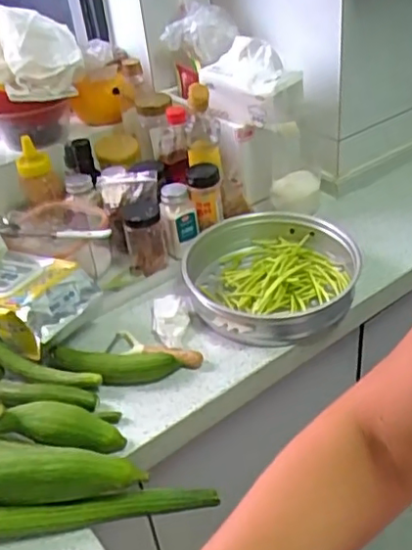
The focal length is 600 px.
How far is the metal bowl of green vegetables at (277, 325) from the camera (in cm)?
89.6
